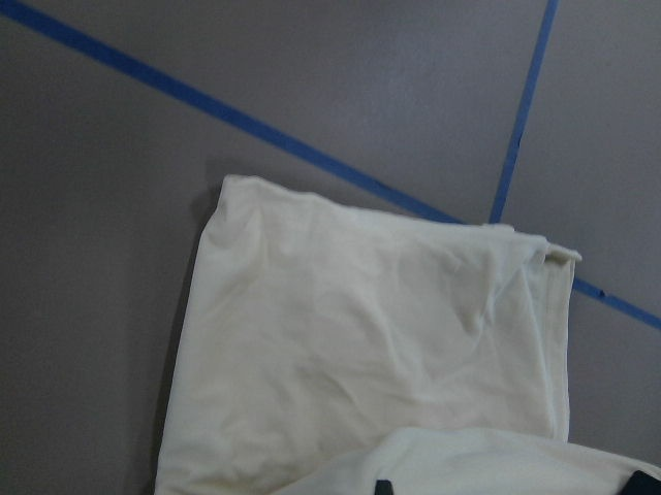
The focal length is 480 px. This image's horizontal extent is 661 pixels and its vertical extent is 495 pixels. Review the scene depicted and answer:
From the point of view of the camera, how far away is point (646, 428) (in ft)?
1.388

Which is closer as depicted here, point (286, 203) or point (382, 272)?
point (286, 203)

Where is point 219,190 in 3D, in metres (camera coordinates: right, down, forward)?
(-0.065, -0.035, 0.279)

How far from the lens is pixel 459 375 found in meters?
0.333

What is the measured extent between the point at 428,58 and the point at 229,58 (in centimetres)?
14.0

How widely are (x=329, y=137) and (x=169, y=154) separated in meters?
0.099

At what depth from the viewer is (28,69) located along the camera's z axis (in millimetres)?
242

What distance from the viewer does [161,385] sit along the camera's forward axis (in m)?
0.267

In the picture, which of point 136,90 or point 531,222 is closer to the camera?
point 136,90

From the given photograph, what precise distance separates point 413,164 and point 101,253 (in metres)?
0.203

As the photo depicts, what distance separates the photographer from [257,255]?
10.86 inches

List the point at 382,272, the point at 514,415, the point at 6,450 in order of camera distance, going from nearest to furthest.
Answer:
1. the point at 6,450
2. the point at 382,272
3. the point at 514,415

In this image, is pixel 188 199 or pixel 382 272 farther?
pixel 382 272

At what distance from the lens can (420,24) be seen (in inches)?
13.18

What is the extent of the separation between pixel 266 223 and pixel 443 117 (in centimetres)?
15.4

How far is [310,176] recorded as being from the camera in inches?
11.84

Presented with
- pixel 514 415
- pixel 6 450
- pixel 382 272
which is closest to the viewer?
pixel 6 450

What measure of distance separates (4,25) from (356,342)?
0.252 metres

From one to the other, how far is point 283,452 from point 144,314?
108 millimetres

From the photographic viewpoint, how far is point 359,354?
0.290 metres

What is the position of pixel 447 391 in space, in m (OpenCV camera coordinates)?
(0.080, 0.097, 0.329)

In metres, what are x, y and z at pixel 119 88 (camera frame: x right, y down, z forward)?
(-0.114, -0.088, 0.259)

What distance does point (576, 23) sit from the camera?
395 mm
